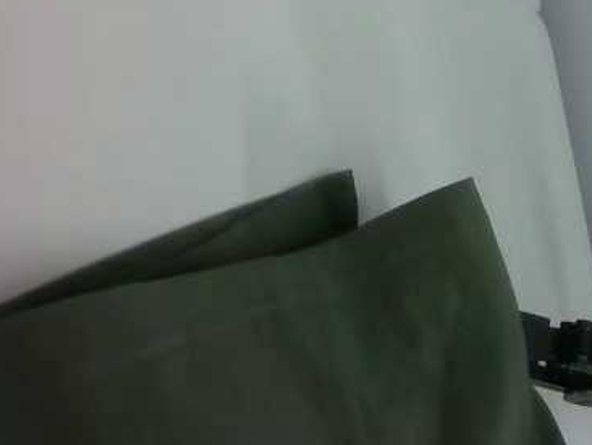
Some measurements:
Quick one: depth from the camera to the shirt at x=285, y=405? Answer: 28.4 cm
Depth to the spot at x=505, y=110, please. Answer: 65.9 cm
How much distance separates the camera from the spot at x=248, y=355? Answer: 27.7 cm
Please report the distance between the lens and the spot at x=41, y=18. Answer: 27.3 cm
